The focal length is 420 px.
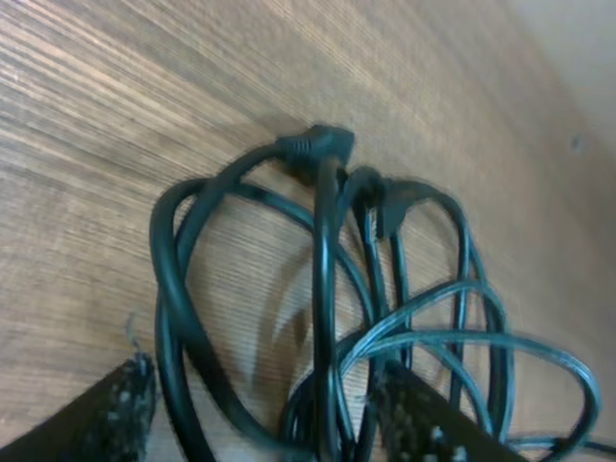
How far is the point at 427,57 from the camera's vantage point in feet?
0.870

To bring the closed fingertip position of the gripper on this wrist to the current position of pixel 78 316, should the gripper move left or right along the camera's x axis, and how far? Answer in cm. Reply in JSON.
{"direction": "left", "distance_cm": 5.5}

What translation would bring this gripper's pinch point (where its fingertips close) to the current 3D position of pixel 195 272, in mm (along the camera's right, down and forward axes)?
(-29, -20, 43)

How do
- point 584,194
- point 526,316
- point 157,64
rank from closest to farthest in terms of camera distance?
point 157,64
point 526,316
point 584,194

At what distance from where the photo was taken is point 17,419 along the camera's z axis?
0.098 meters

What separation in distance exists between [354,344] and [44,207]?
0.405 ft

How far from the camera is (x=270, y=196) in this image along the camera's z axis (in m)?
0.159

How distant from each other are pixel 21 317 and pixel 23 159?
0.042 meters

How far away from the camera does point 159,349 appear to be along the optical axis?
103 mm

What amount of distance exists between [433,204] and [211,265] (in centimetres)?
15.1

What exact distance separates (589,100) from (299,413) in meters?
0.478

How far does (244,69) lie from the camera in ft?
0.535

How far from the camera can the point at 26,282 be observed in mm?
103

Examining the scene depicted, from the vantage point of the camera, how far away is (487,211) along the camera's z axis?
0.968 feet

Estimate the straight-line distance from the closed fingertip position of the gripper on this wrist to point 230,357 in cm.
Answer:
5.3

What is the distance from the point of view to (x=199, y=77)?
0.148 m

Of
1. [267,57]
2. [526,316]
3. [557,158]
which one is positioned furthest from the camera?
[557,158]

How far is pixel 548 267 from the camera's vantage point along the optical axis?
360 millimetres

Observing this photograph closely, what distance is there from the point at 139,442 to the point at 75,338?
4.3 centimetres

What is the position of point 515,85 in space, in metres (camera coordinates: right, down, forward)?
(0.170, -0.120, 0.357)

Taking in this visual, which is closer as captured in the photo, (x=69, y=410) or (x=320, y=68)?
(x=69, y=410)

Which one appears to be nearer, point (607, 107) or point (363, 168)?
point (363, 168)

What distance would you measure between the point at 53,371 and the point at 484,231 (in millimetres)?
263

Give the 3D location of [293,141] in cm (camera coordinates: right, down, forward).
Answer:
(-0.6, -3.4, 15.8)

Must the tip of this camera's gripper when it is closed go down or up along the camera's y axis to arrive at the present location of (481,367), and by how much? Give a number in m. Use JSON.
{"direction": "down", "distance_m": 0.049}

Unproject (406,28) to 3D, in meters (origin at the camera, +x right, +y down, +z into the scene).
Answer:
(0.058, -0.120, 0.251)
